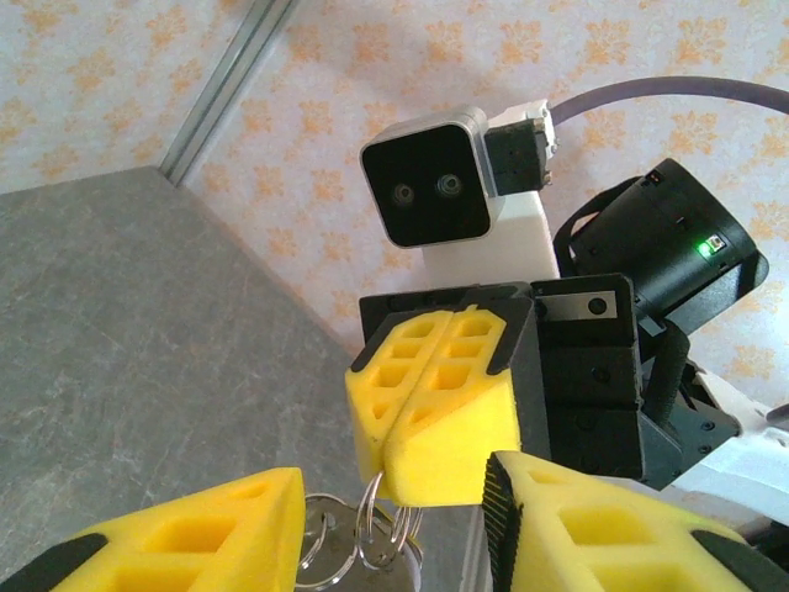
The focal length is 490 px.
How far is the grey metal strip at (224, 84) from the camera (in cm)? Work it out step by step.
Actual span ≈ 3.8 cm
Endpoints: (211, 77), (236, 92)
Span in the image = √((236 - 211)² + (92 - 77)²) = 29 px
Depth = focal length · actual span / span in the image = 490 · 3.8 / 29 = 64.2 cm
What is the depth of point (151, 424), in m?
0.470
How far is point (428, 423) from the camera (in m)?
0.113
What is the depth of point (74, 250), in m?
0.537
